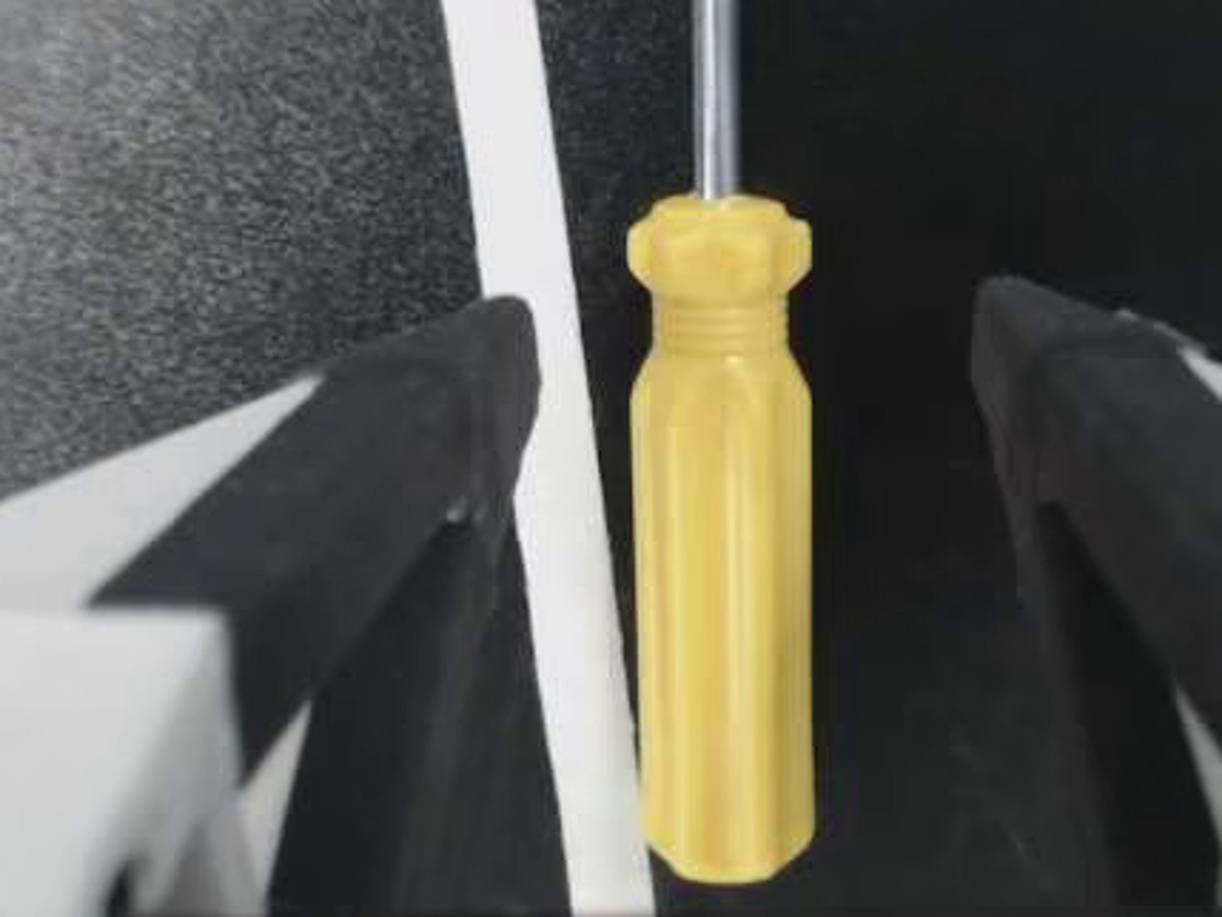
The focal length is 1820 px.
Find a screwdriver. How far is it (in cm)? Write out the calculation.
Pixel: (716, 254)
Edges: (630, 258), (810, 257)
Size in the image = √((810 − 630)² + (258 − 257)²) = 180 px
Actual size ≈ 1.8 cm
Distance = focal length × actual size ÷ size in the image = 1820 × 1.8 ÷ 180 = 18.2 cm
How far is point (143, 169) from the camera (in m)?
0.19
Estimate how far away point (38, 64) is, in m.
0.18
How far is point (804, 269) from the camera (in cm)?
17.8
